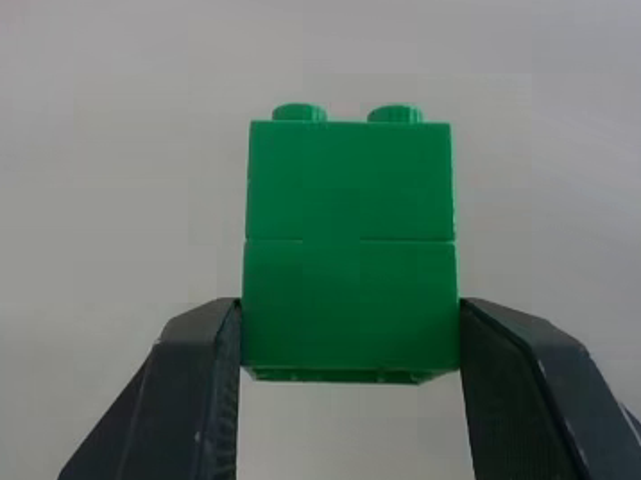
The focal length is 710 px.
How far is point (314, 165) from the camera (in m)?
0.102
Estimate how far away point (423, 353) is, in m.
0.095
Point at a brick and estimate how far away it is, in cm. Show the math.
Position in the image: (351, 248)
Endpoints: (246, 243), (455, 243)
Size in the image = 455 − 246 = 209 px
Physical size ≈ 2.9 cm
Distance from the camera = focal length × physical size ÷ size in the image = 710 × 2.9 ÷ 209 = 9.9 cm
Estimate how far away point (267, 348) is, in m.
0.095
